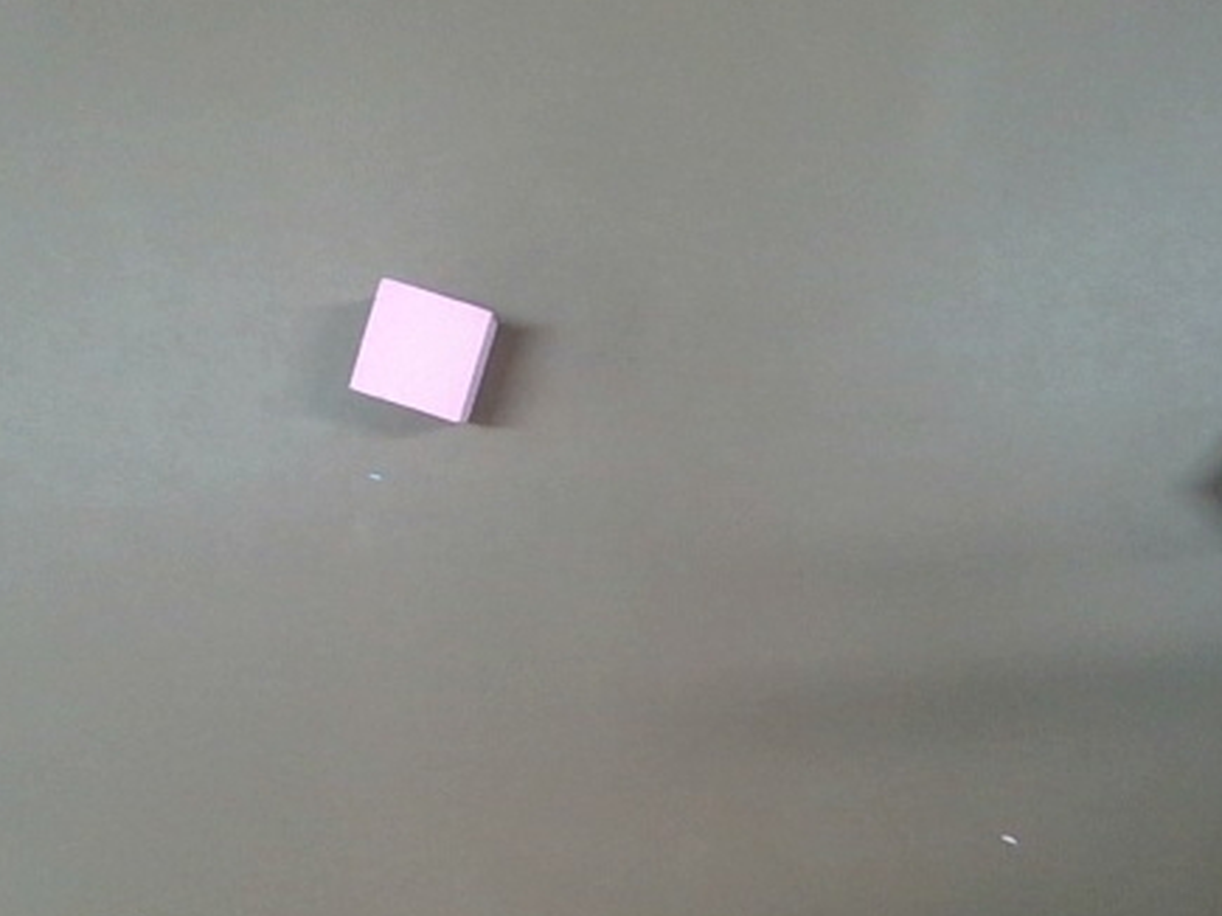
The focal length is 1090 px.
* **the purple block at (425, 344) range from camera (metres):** 0.558
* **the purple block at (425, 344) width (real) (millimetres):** 62
